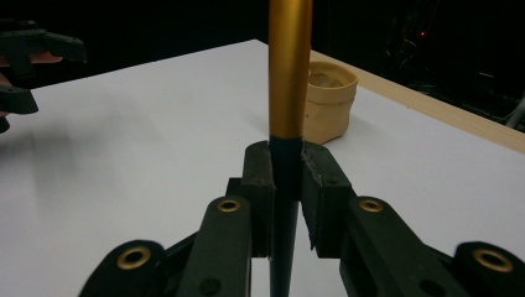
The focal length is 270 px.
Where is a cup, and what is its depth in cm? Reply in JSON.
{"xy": [332, 81], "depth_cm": 33.1}
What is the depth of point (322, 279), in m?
0.200
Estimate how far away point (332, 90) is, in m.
0.277
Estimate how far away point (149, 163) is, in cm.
30.5
